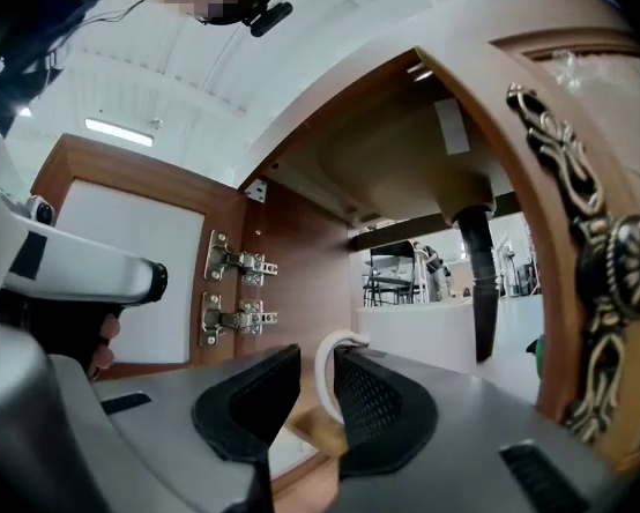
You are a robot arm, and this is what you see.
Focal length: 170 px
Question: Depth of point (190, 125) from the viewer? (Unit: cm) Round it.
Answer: Roughly 176 cm.

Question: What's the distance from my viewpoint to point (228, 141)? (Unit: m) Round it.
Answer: 2.02 m, roughly.

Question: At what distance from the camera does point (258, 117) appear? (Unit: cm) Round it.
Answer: It's about 166 cm away.

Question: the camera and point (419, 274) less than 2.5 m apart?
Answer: Yes.

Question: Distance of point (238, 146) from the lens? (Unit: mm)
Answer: It's roughly 2029 mm from the lens.

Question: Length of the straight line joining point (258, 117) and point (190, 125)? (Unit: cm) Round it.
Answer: Just about 112 cm.

